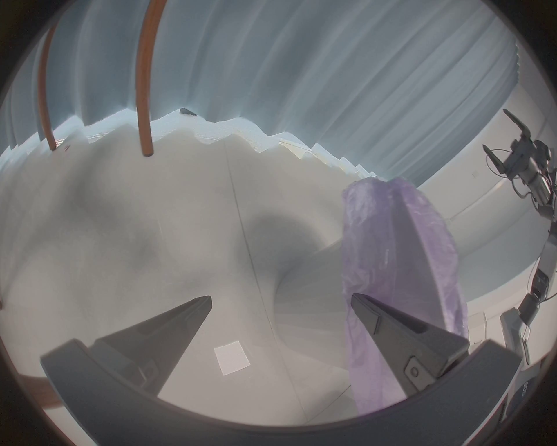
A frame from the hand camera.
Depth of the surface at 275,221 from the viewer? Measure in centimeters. 33.6 cm.
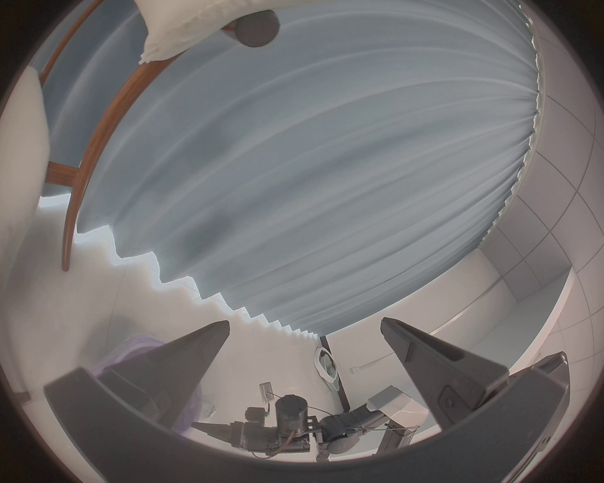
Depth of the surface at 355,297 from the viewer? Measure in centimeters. 112.8 cm.
